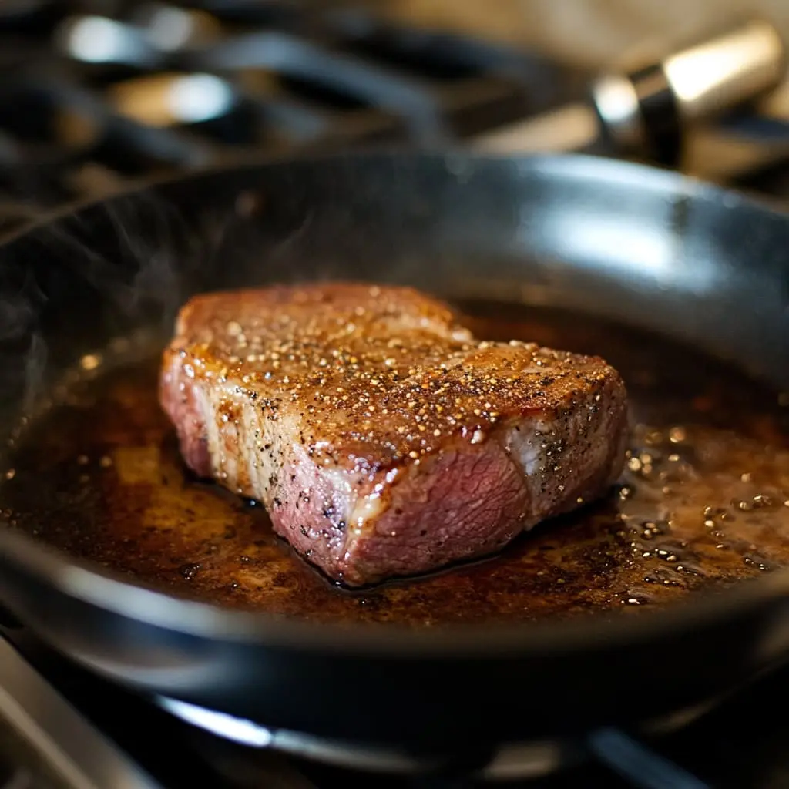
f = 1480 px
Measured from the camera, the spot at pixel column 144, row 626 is 33.0 cm away.
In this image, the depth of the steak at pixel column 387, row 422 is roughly 41.4 cm.
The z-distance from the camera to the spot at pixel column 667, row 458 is 46.1 cm.
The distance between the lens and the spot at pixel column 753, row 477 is 45.1 cm.
